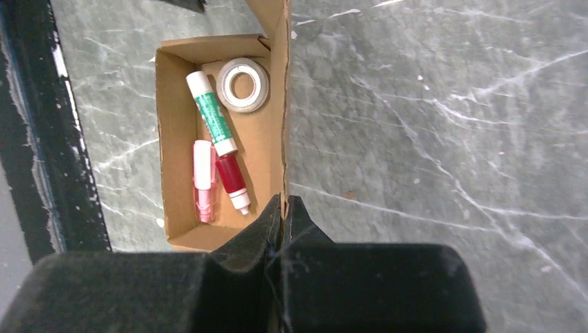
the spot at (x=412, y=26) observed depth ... 261 millimetres
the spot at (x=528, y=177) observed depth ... 262 millimetres
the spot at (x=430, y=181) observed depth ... 277 millimetres
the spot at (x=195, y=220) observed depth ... 301 millimetres
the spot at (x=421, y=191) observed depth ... 280 millimetres
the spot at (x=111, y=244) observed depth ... 351 millimetres
